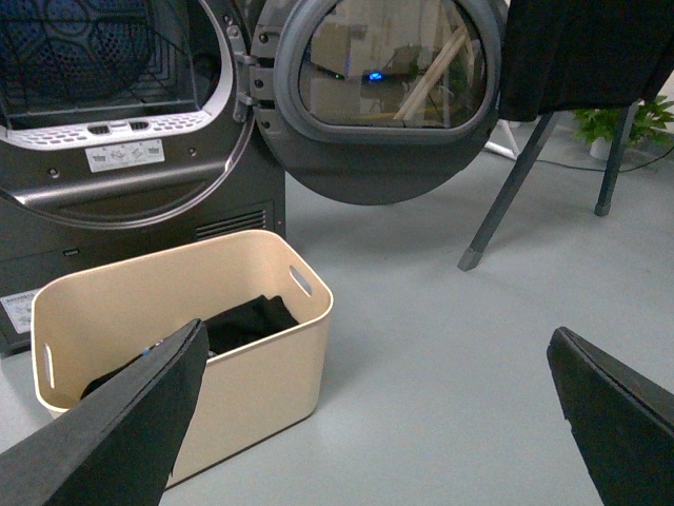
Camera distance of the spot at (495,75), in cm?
88 cm
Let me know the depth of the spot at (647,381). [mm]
80 mm
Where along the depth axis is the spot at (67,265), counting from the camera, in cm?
75 cm
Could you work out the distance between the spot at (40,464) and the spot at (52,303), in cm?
64 cm
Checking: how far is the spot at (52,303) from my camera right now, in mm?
584 mm
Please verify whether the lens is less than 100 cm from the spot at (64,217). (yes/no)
yes
